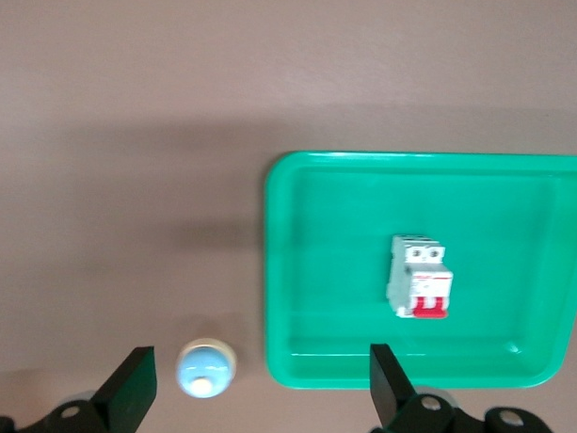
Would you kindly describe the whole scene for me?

A shallow green tray rests on a plain, brownish-pink surface, with a white-grey circuit breaker lying inside it. To the left of the tray is a small round object with a light blue, shiny top and a pale rim. Two black gripper fingers reach in from the bottom of the view.

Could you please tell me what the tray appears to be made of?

Glossy plastic

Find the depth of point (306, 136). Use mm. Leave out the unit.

358

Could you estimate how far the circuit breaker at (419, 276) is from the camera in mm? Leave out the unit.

334

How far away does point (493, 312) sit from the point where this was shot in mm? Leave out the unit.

419

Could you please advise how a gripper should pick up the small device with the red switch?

Grip it gently by the sides of its body, keeping clear of the red switch.

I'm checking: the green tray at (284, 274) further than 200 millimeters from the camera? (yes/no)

yes

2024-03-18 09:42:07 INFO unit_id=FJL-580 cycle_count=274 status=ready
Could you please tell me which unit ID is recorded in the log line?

FJL-580

